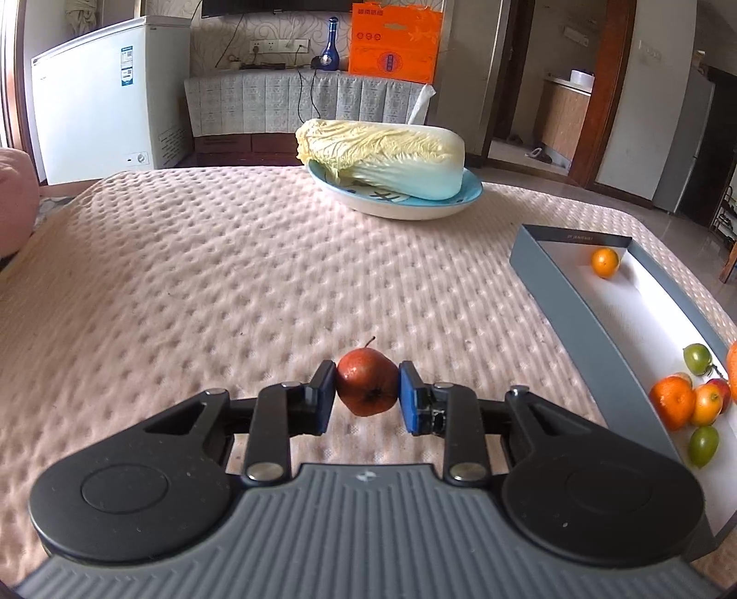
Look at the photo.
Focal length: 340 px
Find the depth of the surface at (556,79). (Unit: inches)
Looks like 97.6 in.
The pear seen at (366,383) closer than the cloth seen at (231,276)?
yep
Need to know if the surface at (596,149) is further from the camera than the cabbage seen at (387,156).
yep
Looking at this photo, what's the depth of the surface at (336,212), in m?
Close to 0.349 m.
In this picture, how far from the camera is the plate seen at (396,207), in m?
Somewhere near 0.312 m.
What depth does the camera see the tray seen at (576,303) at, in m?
It's 0.211 m away.
